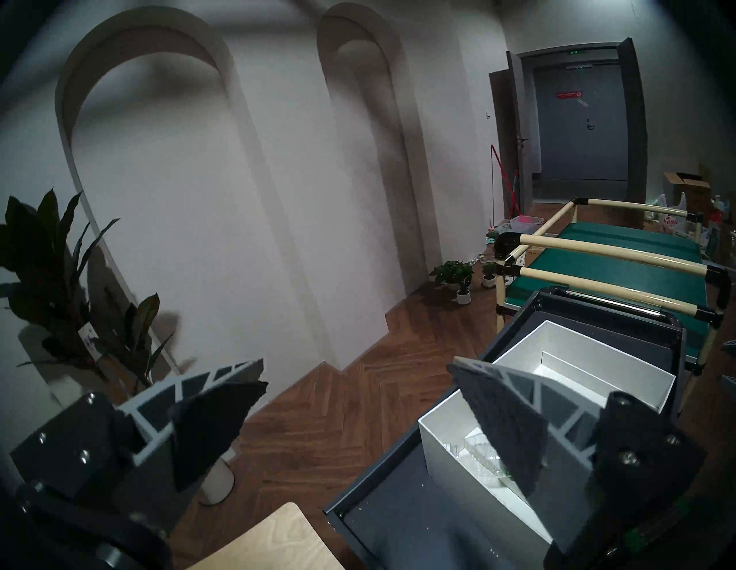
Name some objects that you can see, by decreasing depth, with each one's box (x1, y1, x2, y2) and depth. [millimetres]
gray door: [507, 51, 533, 213], 3683 mm
gray door: [534, 62, 628, 200], 3259 mm
clear plastic bin: [510, 215, 544, 234], 2952 mm
green potted plant: [446, 261, 463, 292], 2316 mm
green potted plant: [455, 262, 474, 305], 2260 mm
white box: [494, 321, 675, 412], 404 mm
black tray cart: [323, 286, 686, 570], 366 mm
white box: [419, 391, 552, 569], 244 mm

